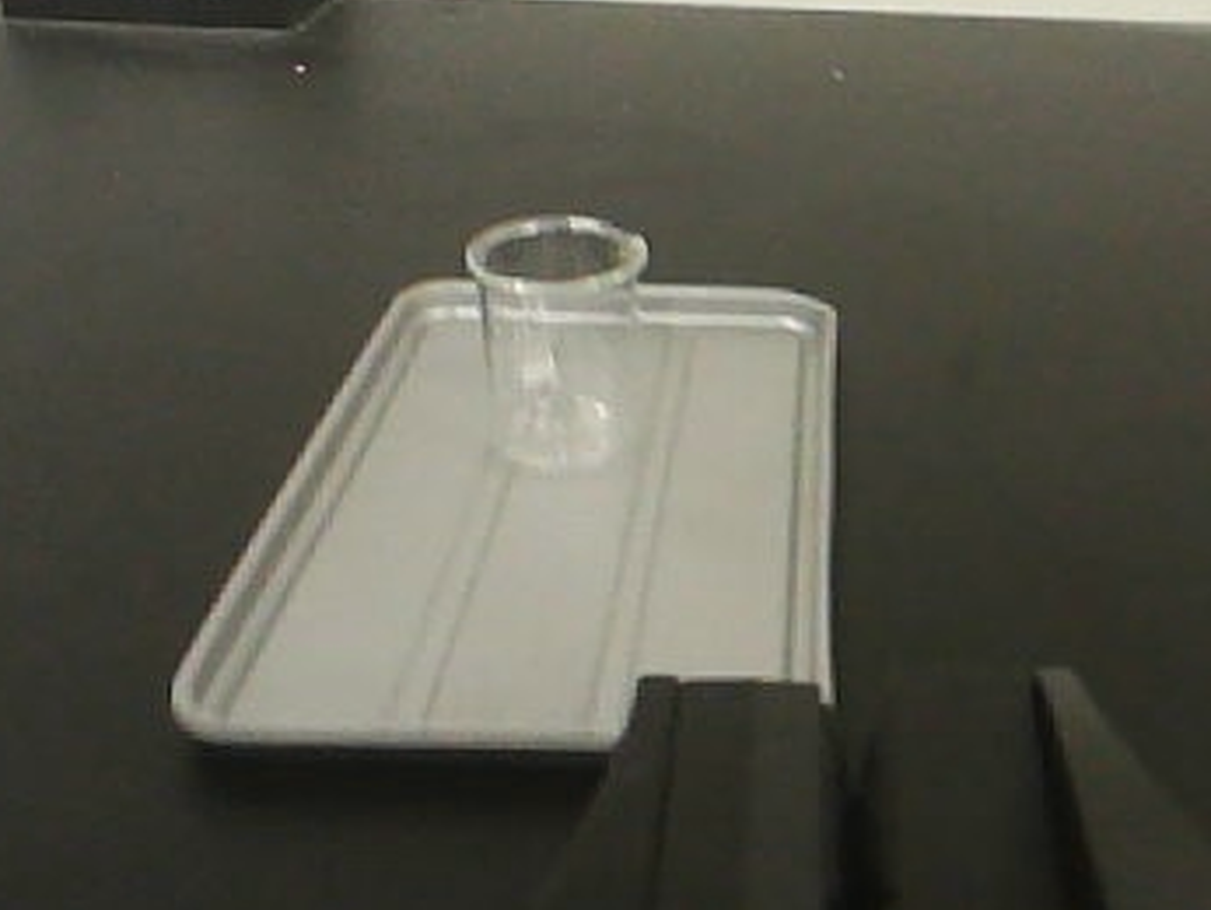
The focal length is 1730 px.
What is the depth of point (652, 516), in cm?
47.8
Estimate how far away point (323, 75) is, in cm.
83.7
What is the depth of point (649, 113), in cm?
80.1
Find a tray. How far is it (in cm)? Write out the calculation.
Pixel: (432, 596)
Endpoints: (268, 511), (828, 524)
Span in pixels = √((828 - 268)² + (524 - 511)²) = 560 px
True span ≈ 14.9 cm
Depth = focal length · true span / span in pixels = 1730 · 14.9 / 560 = 46.0 cm
